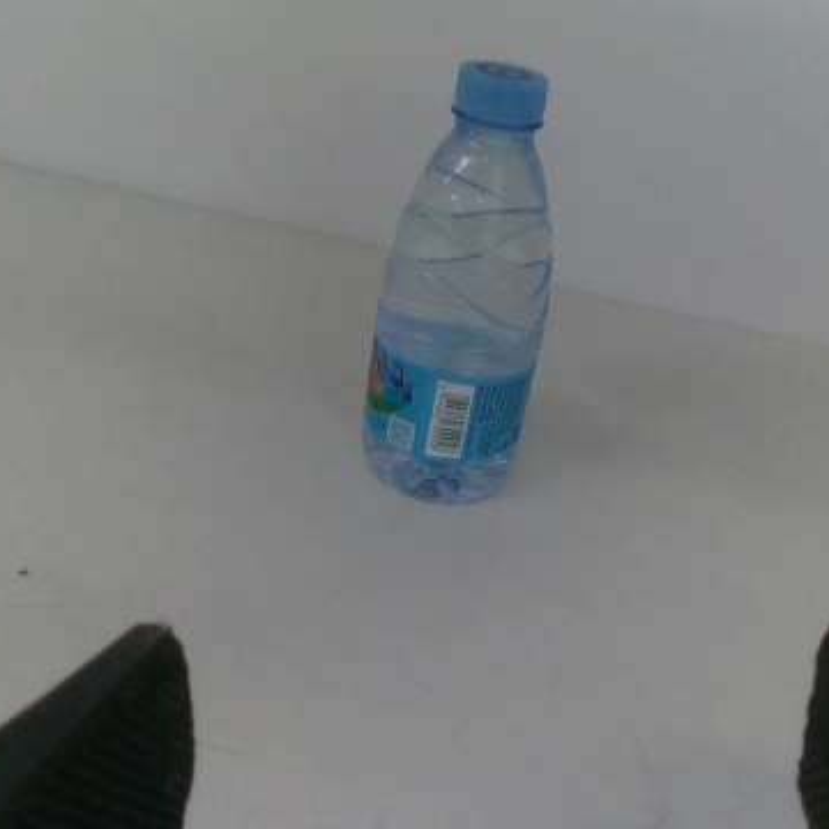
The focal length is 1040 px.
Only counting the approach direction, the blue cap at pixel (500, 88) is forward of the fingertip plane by 26.7 cm.
